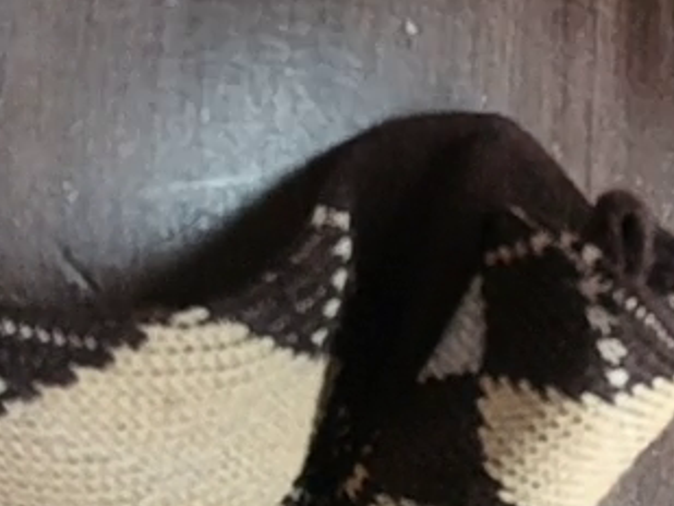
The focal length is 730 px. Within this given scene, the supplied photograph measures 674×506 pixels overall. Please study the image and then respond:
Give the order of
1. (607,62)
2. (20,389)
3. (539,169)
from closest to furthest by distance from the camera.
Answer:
(20,389) < (539,169) < (607,62)

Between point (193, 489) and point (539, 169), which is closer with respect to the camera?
point (193, 489)

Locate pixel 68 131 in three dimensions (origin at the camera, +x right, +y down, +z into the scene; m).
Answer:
(-0.029, -0.012, 0.075)

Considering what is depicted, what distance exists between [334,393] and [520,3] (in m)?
0.069

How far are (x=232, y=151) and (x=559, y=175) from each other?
0.052m

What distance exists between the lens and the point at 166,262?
0.082 m

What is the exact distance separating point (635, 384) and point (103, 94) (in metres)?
0.065

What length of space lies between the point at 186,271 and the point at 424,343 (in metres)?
0.031

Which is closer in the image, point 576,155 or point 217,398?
point 217,398

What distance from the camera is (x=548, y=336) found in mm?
74

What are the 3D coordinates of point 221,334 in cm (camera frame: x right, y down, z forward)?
(-1.2, 0.8, 7.5)

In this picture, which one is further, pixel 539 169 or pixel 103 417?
pixel 539 169

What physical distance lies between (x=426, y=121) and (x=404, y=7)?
1.7 centimetres

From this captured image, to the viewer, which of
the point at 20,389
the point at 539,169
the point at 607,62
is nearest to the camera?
the point at 20,389

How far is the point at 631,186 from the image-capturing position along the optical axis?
13.4 centimetres

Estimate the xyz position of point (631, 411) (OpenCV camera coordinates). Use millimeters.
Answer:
(30, 17, 72)

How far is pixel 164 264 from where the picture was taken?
82 millimetres

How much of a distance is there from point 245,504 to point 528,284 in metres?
0.040

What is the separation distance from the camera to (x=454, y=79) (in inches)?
4.15

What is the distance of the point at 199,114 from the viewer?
0.274 feet

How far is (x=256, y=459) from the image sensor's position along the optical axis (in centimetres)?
7.9

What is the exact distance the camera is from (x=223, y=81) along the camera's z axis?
8.5 cm

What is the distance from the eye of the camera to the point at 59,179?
0.075 metres
